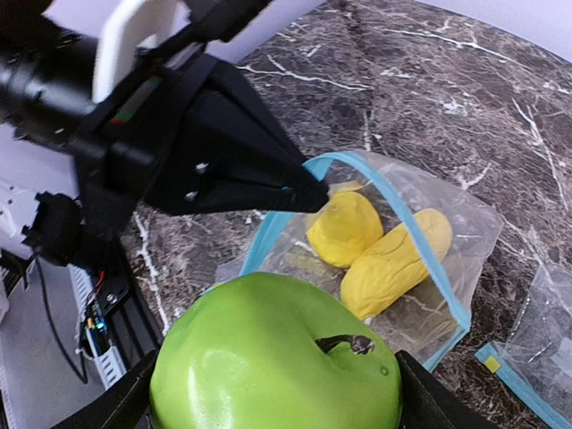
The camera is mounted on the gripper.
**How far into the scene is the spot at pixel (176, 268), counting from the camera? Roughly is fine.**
37 cm.

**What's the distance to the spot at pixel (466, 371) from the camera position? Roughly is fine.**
21 cm.

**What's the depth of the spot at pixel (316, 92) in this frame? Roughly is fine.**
43 cm.

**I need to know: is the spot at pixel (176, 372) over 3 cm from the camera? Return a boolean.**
True

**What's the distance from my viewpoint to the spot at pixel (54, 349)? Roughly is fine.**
39 cm.

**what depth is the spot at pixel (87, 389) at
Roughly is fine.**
33 cm.

